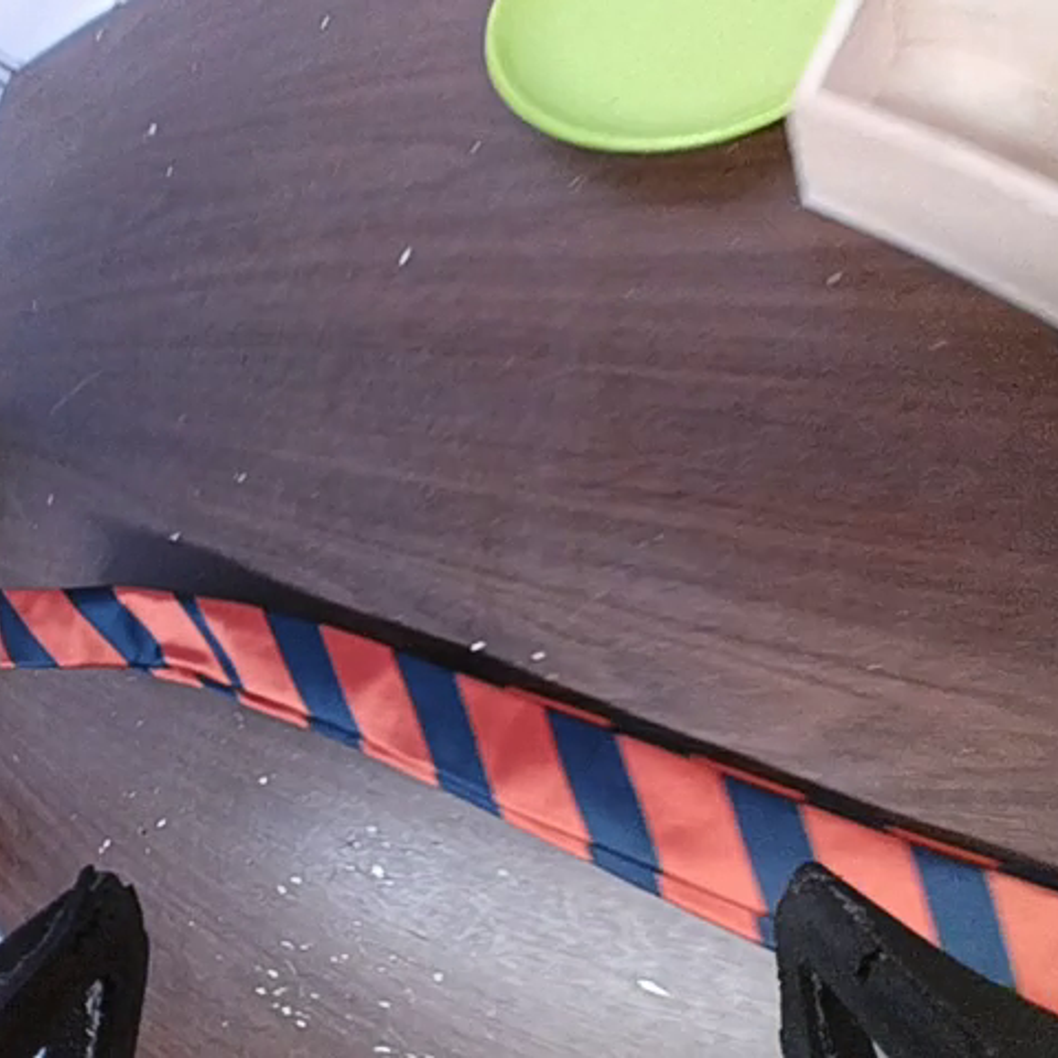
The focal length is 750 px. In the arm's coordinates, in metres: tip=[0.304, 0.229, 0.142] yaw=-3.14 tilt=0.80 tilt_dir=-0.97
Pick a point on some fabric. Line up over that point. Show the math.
Fabric: pixel (710, 836)
Going straight down, the gripper lands at: (673, 796)
Error right in the picture ~ 0.011 m
Error up in the picture ~ -0.012 m
Picture right, in the arm's axes = (cos(yaw), sin(yaw)) = (cos(-3.14), sin(-3.14)) = (-1.000, -0.002)
Picture up, in the arm's axes = (-sin(yaw), cos(yaw)) = (0.002, -1.000)
Move = error right * picture right + error up * picture up = 0.011 * (-1.000, -0.002) + (-0.012) * (0.002, -1.000) = (-0.011, 0.012) m
Target = tip + move = (0.304, 0.229) + (-0.011, 0.012) = (0.293, 0.241) m
Distance to move = sqrt((-0.011)**2 + 0.012**2) = 0.016 m
Lined up before the move (within 0.02 m)? 0.016 < 0.02, so yes
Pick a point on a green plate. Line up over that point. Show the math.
Green plate: pixel (607, 76)
Going straight down, the gripper lands at: (673, 796)
Error right in the picture ~ 0.004 m
Error up in the picture ~ 0.246 m
Picture right, in the arm's axes = (cos(yaw), sin(yaw)) = (cos(-3.14), sin(-3.14)) = (-1.000, -0.002)
Picture up, in the arm's axes = (-sin(yaw), cos(yaw)) = (0.002, -1.000)
Move = error right * picture right + error up * picture up = 0.004 * (-1.000, -0.002) + 0.246 * (0.002, -1.000) = (-0.004, -0.246) m
Target = tip + move = (0.304, 0.229) + (-0.004, -0.246) = (0.300, -0.017) m
Distance to move = sqrt((-0.004)**2 + (-0.246)**2) = 0.246 m
Lined up before the move (within 0.02 m)? 0.246 >= 0.02, so no
